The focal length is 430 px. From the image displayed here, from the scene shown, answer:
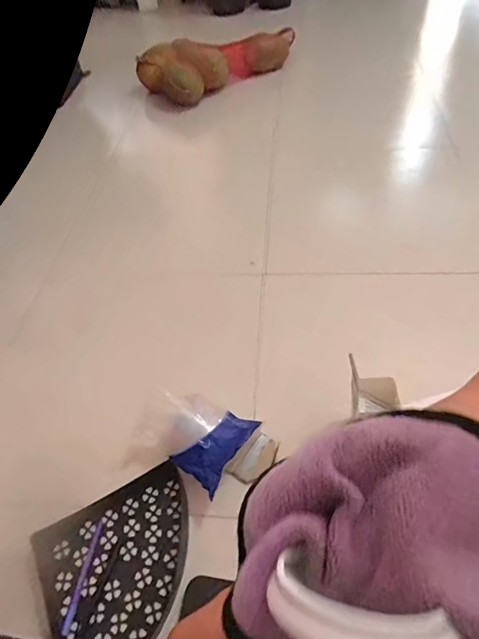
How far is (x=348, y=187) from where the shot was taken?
1.848m

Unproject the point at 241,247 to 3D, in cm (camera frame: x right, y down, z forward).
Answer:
(0.4, -18.9, 113.7)

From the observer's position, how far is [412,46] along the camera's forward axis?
6.289 ft

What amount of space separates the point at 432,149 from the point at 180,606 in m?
1.592

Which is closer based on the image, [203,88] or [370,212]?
[203,88]

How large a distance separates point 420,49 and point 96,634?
7.544ft

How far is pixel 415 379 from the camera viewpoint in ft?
3.301

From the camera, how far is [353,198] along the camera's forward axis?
6.269 ft

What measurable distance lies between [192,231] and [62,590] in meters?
0.893

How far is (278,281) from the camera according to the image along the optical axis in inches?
42.82

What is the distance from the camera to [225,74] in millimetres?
1343

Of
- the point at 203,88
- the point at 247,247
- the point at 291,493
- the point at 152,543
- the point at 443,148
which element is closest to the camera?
the point at 291,493

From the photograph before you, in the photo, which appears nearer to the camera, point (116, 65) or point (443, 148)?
point (443, 148)

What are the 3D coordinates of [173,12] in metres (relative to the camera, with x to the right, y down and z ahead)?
(-0.331, -1.550, 2.172)

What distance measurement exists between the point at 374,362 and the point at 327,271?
0.249 metres

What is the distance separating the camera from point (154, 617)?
2.141 ft

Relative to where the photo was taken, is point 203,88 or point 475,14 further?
point 475,14

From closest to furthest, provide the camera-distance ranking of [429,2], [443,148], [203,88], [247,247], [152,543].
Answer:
[152,543] < [247,247] < [203,88] < [443,148] < [429,2]

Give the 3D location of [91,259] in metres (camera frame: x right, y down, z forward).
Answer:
(-0.443, -0.180, 1.285)

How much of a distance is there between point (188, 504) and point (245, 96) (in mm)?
1249

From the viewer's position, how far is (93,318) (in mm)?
1286

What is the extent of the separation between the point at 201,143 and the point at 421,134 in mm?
796

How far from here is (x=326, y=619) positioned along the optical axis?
13.2 centimetres
